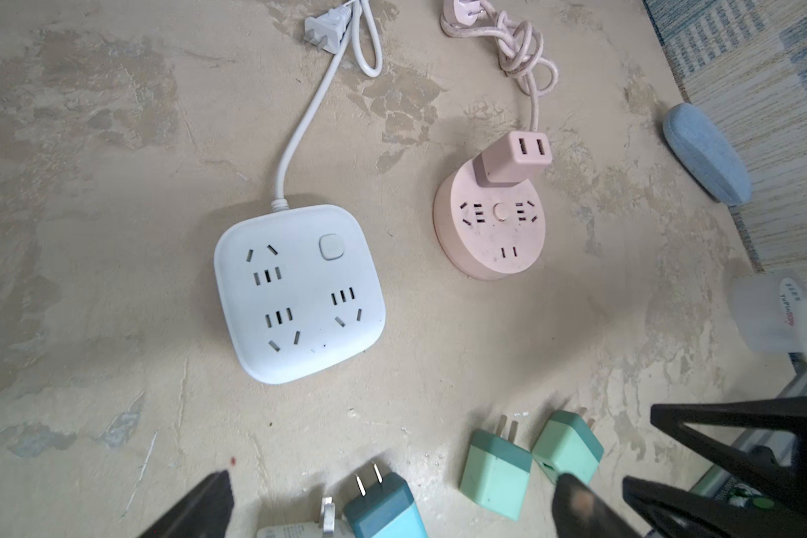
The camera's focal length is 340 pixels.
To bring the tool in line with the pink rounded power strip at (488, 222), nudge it right.
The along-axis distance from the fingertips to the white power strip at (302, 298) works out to twelve centimetres.
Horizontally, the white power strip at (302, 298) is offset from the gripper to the left.
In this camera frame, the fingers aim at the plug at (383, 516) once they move down.
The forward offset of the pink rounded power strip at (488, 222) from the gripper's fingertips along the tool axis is twenty-one centimetres.
